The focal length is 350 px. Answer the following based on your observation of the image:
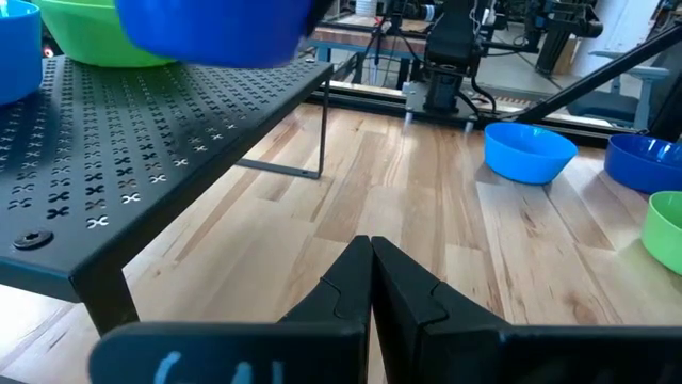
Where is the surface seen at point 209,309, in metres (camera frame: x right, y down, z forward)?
(-0.100, 0.086, 0.258)

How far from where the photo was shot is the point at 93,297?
113 millimetres

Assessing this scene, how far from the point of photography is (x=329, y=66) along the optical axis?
0.359 metres

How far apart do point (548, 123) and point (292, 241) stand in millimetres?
545

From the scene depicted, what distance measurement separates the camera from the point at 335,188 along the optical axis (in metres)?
0.419

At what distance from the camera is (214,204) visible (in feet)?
1.214

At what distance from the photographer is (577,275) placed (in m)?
0.322

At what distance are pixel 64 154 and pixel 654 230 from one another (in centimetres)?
48.3

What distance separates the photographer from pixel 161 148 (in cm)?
17.4

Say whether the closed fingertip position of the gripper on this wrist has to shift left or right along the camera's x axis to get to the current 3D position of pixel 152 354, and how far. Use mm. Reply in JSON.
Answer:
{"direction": "left", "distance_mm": 29}

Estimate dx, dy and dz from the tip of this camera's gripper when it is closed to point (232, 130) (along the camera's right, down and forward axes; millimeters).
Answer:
(-74, -57, 92)

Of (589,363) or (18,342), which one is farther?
(18,342)

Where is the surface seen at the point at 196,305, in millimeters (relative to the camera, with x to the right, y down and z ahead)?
(-111, 83, 260)

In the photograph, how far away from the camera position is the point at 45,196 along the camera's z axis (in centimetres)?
13.3

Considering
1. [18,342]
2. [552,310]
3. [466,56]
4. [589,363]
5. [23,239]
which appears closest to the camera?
[589,363]

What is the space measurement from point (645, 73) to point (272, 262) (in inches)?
85.53

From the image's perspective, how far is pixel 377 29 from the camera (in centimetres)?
151.2

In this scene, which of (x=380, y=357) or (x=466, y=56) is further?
(x=466, y=56)

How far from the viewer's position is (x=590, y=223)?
39.9 cm

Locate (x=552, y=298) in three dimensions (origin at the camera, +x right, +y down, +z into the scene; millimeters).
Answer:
(181, 89, 297)

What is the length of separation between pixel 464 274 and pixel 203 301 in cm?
22.2

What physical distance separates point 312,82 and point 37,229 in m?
0.238

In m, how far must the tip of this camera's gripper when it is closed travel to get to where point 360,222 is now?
0.257

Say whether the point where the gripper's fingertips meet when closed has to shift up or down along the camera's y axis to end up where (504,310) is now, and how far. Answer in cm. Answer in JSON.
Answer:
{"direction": "down", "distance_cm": 7.5}

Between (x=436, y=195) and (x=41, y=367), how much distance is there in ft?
1.257

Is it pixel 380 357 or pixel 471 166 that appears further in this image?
pixel 471 166

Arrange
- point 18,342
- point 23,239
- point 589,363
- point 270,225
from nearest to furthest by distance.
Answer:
point 589,363, point 23,239, point 18,342, point 270,225
